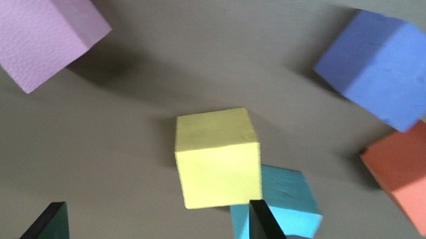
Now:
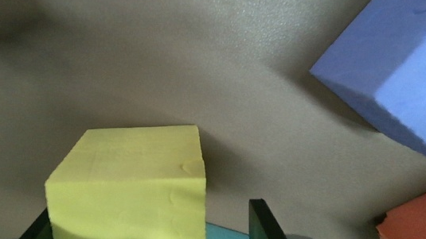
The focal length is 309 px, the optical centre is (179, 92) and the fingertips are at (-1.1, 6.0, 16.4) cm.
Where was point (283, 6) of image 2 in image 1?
[292, 30]
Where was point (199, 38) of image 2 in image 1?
[241, 56]
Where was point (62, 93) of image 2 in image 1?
[159, 97]
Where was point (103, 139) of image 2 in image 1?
[192, 122]
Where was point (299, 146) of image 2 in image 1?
[309, 113]
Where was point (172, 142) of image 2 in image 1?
[233, 121]
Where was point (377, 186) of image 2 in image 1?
[360, 131]
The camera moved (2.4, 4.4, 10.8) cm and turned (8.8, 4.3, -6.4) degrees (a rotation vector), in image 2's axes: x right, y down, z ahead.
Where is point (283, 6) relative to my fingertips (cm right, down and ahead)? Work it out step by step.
Match in image 1: (292, 30)
Lens distortion: small
Without the rotation = (292, 30) rotated by (-8.8, -4.3, 6.4) degrees = (268, 90)
Shift in y = 90 - 6 = 84 px
Pixels from centre = 90 - 92 = -2 px
Depth = (focal length · move down - pixels from centre · move ahead) / shift = (309 · 4.4 - (-2) · 10.8) / 84 = (1359.6 - (-21.6)) / 84 = 1381.2 / 84 = 16.4 cm
Right of the camera = (x - centre x) · depth / focal length = (283 - 179) · 16.4 / 309 = 5.5 cm
Down from the camera = (y - centre y) · depth / focal length = (6 - 92) · 16.4 / 309 = -4.6 cm
From the fingertips = (right, down, depth) - fingertips = (5.5, -4.6, 16.4) - (-1.1, 6.0, 16.4) = (6.6, -10.6, 0.0) cm
Between the fingers? no
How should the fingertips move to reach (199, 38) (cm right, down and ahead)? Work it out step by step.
Match in image 1: (241, 56)
Lens distortion: small
Without the rotation = (241, 56) rotated by (-8.8, -4.3, 6.4) degrees = (218, 109)
Shift in y = 109 - 38 = 71 px
Pixels from centre = 109 - 92 = 17 px
Depth = (focal length · move down - pixels from centre · move ahead) / shift = (309 · 4.4 - 17 · 10.8) / 71 = (1359.6 - 183.6) / 71 = 1176 / 71 = 16.6 cm
Right of the camera = (x - centre x) · depth / focal length = (199 - 179) · 16.6 / 309 = 1.1 cm
Down from the camera = (y - centre y) · depth / focal length = (38 - 92) · 16.6 / 309 = -2.9 cm
From the fingertips = (right, down, depth) - fingertips = (1.1, -2.9, 16.6) - (-1.1, 6.0, 16.4) = (2.2, -8.9, 0.2) cm
Between the fingers? no
